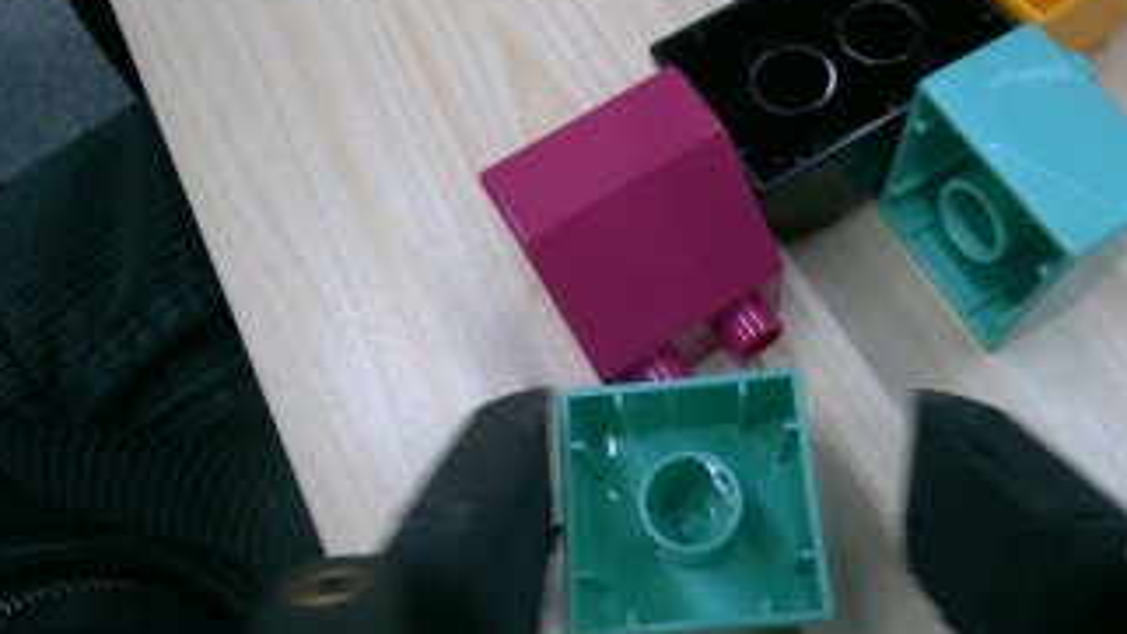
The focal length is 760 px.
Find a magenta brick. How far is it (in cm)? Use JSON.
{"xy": [635, 222], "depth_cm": 10.3}
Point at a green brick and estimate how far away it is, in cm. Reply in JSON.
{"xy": [698, 506], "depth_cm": 10.4}
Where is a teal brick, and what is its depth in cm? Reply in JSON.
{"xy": [1027, 176], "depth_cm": 9.6}
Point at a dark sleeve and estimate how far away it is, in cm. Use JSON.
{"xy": [68, 411], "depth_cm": 16.4}
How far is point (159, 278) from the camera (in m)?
0.17
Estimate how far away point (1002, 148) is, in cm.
9.7
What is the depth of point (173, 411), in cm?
16.7
